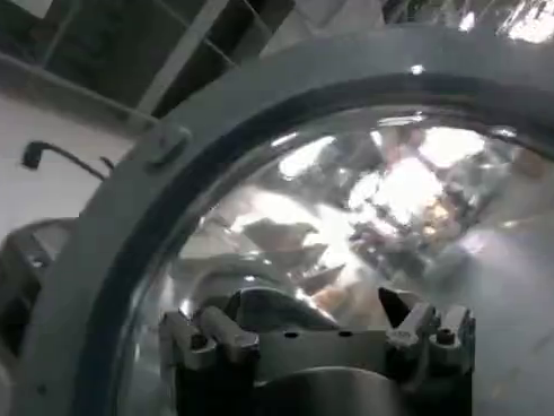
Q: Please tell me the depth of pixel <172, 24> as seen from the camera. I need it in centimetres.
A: 416.7 centimetres.
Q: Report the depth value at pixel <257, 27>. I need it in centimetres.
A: 550.9 centimetres.
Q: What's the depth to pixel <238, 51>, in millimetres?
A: 5565 millimetres.
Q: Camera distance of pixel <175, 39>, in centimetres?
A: 429.8 centimetres.
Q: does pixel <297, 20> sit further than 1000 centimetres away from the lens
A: No.
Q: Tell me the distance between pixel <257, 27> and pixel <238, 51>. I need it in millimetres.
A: 441 millimetres.
